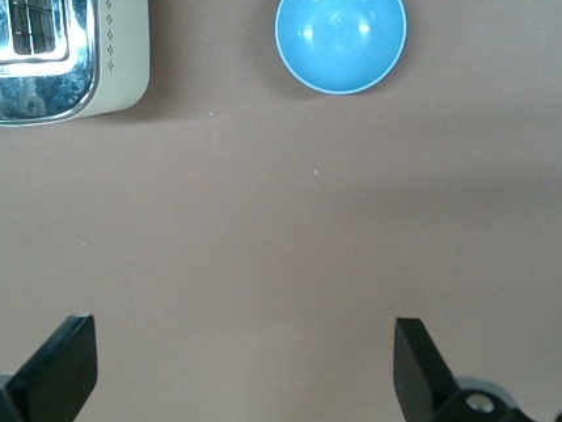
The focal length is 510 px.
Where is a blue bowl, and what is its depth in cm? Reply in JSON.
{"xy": [341, 19], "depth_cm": 56.1}
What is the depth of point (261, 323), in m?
0.627
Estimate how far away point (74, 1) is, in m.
0.411
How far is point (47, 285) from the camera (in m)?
0.629
